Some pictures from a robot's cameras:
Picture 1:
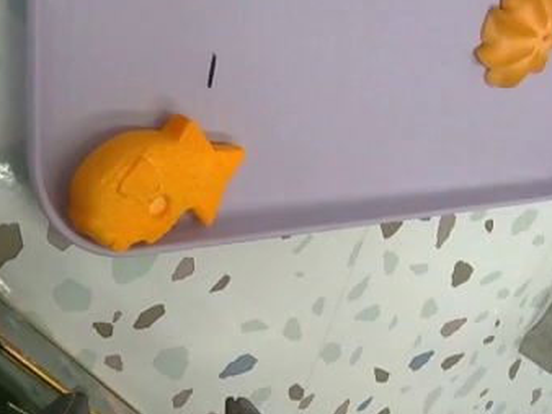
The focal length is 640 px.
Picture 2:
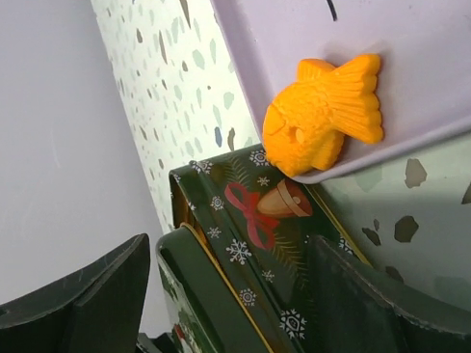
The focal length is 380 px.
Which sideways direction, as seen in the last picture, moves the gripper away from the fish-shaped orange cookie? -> left
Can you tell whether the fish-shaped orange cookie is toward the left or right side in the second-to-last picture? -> left
